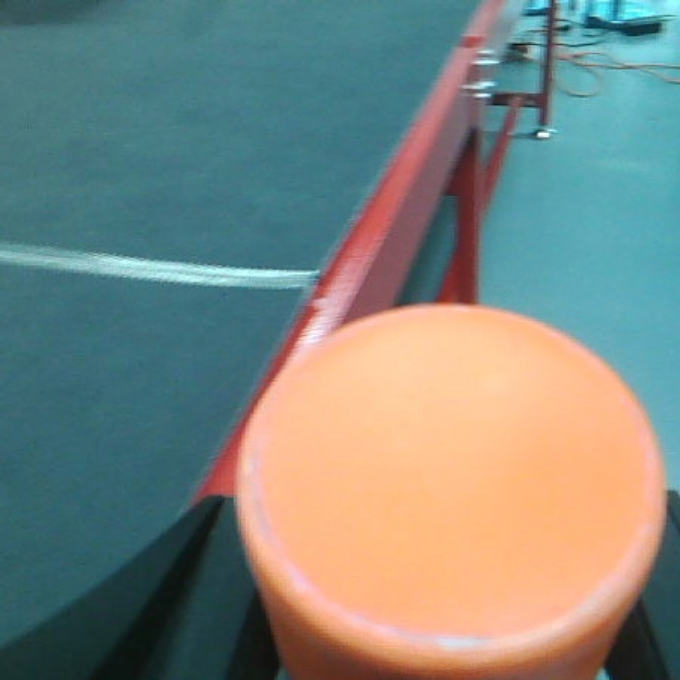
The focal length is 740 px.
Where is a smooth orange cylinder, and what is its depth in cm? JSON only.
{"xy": [450, 469], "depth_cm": 8.7}
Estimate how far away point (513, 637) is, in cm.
7.4
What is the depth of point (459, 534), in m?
0.081
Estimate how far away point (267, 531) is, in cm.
8.2
